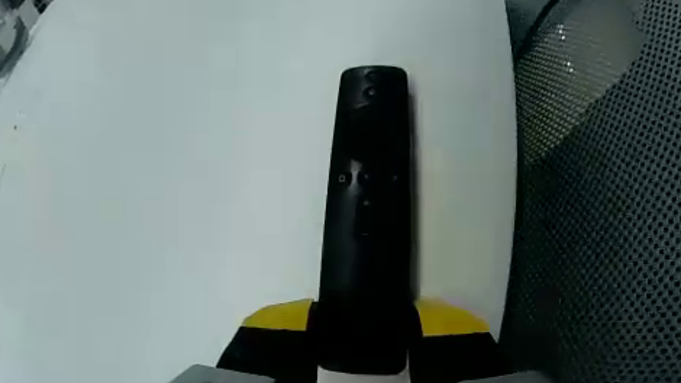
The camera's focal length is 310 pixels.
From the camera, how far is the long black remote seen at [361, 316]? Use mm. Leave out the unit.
107
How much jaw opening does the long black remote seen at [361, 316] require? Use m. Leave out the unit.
0.036
